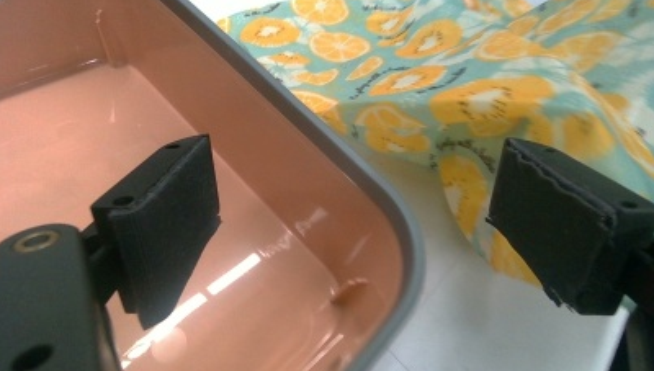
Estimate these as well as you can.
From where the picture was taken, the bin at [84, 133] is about 22.1 centimetres away.
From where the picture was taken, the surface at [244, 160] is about 21.4 centimetres away.
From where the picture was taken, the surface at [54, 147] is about 21.2 centimetres away.
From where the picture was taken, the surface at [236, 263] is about 20.0 centimetres away.
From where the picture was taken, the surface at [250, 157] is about 20.7 centimetres away.
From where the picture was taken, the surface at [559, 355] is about 20.7 centimetres away.
